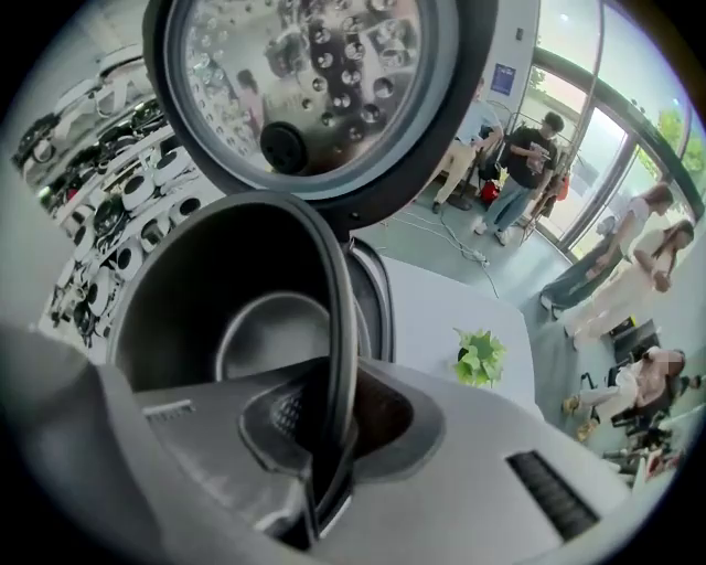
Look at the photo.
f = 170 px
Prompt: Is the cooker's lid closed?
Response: No, it is open

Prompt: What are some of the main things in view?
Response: An open cooker, a plant, a table, people and glass doors

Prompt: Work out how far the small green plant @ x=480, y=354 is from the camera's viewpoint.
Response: It's roughly 0.20 m from the lens.

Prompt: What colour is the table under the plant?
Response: White

